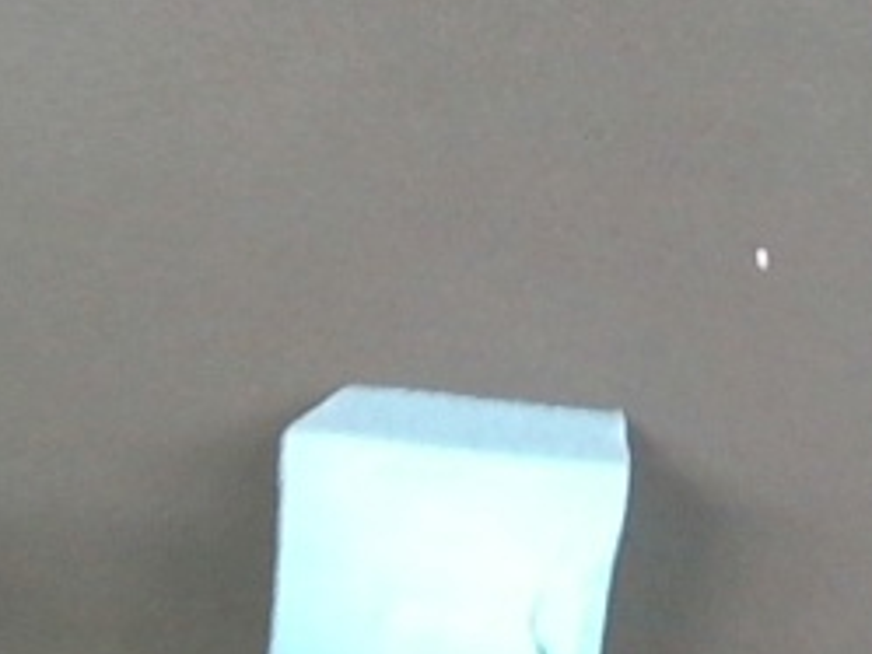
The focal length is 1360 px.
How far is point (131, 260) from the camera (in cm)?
27.7
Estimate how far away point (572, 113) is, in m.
0.270
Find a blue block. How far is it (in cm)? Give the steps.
Location: (450, 526)
Endpoints: (277, 586), (604, 621)
Size in the image = √((604 - 277)² + (621 - 586)²) = 329 px
Actual size ≈ 5.6 cm
Distance from the camera = focal length · actual size / size in the image = 1360 · 5.6 / 329 = 23.1 cm
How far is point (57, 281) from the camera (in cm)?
27.8
